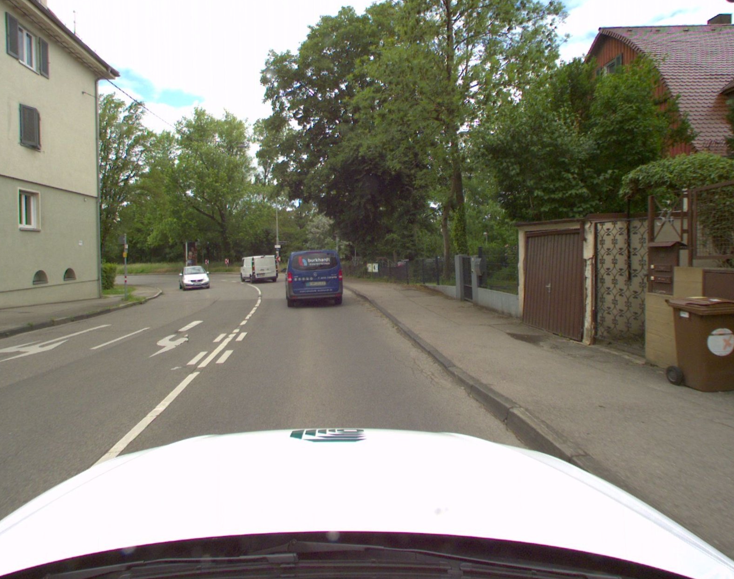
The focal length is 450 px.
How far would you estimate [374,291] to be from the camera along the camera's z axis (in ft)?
58.0

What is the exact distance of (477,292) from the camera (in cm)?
1281

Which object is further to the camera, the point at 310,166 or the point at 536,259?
the point at 310,166

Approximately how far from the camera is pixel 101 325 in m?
11.6

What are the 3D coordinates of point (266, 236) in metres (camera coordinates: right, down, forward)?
(-12.67, -6.50, 54.48)

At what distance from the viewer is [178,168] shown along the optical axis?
151 ft

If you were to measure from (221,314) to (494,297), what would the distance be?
7736mm

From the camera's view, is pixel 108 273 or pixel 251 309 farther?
pixel 108 273

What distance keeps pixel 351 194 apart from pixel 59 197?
1532 centimetres

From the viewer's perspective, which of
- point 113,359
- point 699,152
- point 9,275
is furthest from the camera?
point 9,275

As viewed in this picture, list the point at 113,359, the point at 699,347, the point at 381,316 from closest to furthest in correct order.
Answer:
1. the point at 699,347
2. the point at 113,359
3. the point at 381,316

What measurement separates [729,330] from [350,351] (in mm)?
4693

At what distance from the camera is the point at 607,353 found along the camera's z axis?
6.90 metres

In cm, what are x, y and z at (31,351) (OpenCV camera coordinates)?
(-649, 120, 815)

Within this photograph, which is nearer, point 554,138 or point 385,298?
point 554,138

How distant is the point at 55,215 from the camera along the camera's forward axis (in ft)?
55.1

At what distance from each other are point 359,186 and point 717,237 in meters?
20.3

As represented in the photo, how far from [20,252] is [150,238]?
45.8 meters

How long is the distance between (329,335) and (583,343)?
175 inches

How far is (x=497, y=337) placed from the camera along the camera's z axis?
831cm

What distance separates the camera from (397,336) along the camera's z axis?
29.2ft

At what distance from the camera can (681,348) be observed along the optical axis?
5.22 metres

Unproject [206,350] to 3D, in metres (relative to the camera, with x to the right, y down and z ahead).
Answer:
(-2.81, 1.05, 7.64)
